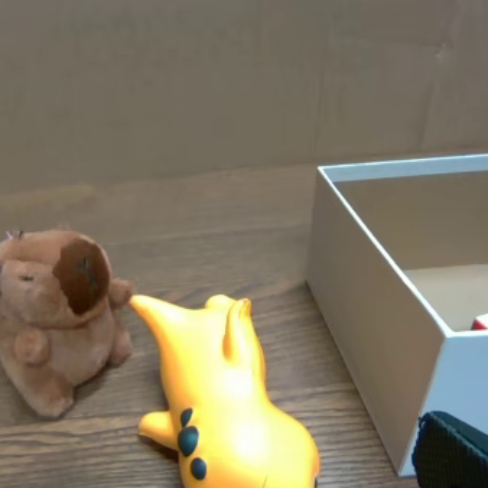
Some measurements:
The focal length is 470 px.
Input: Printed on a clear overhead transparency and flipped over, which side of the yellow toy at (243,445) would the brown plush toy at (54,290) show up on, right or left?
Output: right
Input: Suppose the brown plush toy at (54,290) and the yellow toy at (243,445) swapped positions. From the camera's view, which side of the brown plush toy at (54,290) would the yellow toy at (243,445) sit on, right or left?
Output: left
